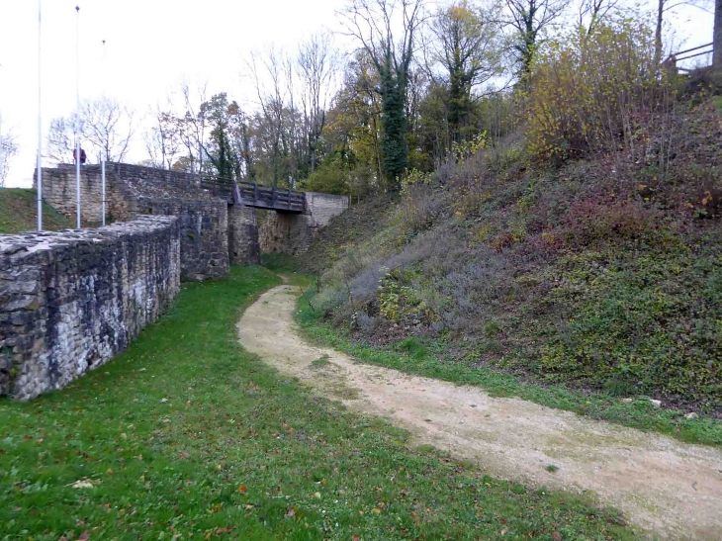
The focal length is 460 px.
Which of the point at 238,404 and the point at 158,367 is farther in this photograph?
the point at 158,367

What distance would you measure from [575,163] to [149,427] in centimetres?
1338

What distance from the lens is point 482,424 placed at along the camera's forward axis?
6.07 meters

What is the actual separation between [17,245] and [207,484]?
4.54 metres

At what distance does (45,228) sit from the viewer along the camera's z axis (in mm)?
15023

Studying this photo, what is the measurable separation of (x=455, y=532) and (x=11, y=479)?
3.32 m

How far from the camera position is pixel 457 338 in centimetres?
927

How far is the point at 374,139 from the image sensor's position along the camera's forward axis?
30141mm

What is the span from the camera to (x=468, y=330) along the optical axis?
9.31m

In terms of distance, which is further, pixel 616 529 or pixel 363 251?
pixel 363 251

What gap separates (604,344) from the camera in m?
7.58

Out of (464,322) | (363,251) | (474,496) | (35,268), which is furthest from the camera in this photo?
(363,251)

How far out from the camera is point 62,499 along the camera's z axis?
10.4 feet

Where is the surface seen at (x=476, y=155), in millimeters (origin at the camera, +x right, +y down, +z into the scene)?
(4174, -4156, 16516)

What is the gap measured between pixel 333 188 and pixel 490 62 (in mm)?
12577

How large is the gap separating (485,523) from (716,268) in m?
7.30

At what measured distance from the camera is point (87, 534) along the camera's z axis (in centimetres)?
284

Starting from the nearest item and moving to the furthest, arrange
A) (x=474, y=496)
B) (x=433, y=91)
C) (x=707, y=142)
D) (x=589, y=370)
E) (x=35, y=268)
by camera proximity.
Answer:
(x=474, y=496) < (x=35, y=268) < (x=589, y=370) < (x=707, y=142) < (x=433, y=91)

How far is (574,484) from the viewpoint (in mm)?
4582

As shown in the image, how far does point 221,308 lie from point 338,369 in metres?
6.87

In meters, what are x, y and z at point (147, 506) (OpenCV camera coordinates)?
(-1.56, 1.74, 3.35)

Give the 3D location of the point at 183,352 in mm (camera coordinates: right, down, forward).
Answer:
(-3678, 1701, 9445)

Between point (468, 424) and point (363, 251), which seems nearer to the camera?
point (468, 424)
